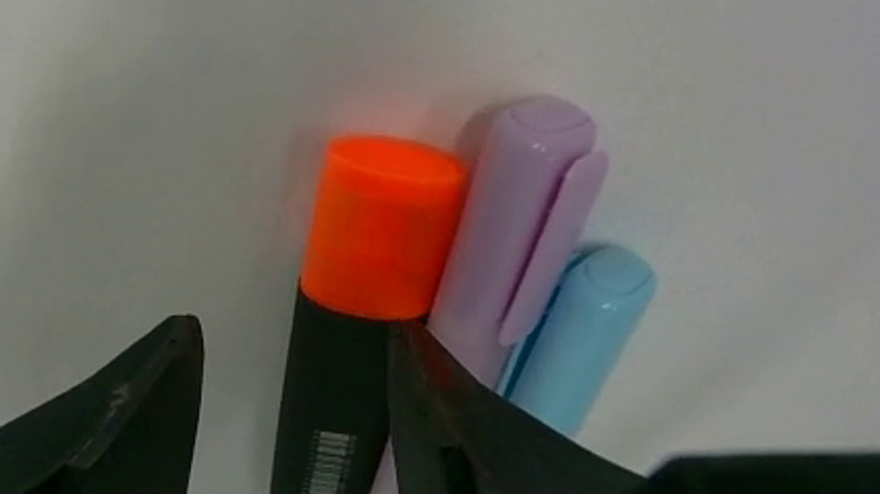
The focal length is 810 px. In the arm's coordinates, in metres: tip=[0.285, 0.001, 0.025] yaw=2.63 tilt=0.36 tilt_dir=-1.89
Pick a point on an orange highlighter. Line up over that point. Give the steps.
Orange highlighter: pixel (349, 339)
Spot straight below the gripper: (297, 298)
Gap right in the picture ≈ 0.011 m
Gap up in the picture ≈ -0.007 m
Picture right, in the arm's axes = (cos(yaw), sin(yaw)) = (cos(2.63), sin(2.63)) = (-0.872, 0.490)
Picture up, in the arm's axes = (-sin(yaw), cos(yaw)) = (-0.490, -0.872)
Move = gap right × picture right + gap up × picture up = 0.011 × (-0.872, 0.490) + (-0.007) × (-0.490, -0.872) = (-0.006, 0.011) m
Goal = tip + move = (0.285, 0.001) + (-0.006, 0.011) = (0.279, 0.012) m
Length of the move = √((-0.006)² + 0.011²) = 0.013 m
Lined up before moving (within 0.02 m)? 0.013 < 0.02, so yes
